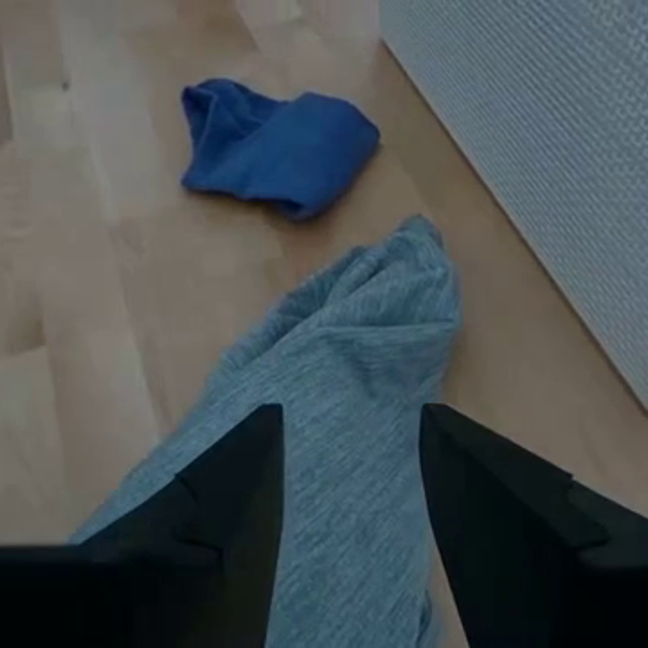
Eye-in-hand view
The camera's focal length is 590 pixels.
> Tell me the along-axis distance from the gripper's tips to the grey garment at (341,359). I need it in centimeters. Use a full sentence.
To be level with the grey garment at (341,359), the gripper must still advance 11.5 centimeters.
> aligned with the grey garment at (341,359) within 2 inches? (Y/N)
Y
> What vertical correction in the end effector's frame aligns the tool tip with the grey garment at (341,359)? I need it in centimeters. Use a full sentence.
The up/down move of the end effector in its own frame that lines it up with the grey garment at (341,359) is 3.7 centimeters down.
